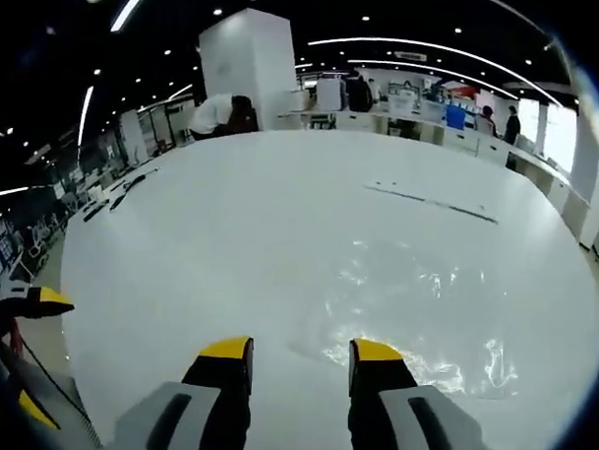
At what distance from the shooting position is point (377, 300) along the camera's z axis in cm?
19.1

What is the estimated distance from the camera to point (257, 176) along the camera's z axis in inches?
20.16

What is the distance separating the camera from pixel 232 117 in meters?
1.912

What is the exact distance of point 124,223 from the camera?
416 mm

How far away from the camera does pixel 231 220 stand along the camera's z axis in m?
0.348

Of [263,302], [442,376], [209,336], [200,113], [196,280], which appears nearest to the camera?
[442,376]

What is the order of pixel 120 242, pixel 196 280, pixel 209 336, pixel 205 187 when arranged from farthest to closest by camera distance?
pixel 205 187
pixel 120 242
pixel 196 280
pixel 209 336

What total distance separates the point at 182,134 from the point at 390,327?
6.581 m

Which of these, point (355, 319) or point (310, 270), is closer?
point (355, 319)

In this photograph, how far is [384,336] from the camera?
15.7cm

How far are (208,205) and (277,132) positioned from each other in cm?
84.5

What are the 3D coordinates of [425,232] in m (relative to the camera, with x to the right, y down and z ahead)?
(0.189, 0.009, 0.271)

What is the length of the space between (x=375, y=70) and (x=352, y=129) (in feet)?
13.805

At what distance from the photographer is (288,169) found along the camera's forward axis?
0.529 meters

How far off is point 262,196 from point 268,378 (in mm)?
337

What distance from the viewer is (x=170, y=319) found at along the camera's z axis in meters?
0.187

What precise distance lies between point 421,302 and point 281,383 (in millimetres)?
157

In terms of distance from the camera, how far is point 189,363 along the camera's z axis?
0.473 ft

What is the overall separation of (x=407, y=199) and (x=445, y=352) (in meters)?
0.293

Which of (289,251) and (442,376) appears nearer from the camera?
(442,376)

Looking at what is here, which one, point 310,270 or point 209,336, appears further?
point 310,270

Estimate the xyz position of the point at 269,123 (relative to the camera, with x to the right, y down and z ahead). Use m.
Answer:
(-0.356, -1.246, 2.315)

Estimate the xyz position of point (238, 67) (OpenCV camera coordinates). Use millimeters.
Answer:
(-745, -1983, 1962)
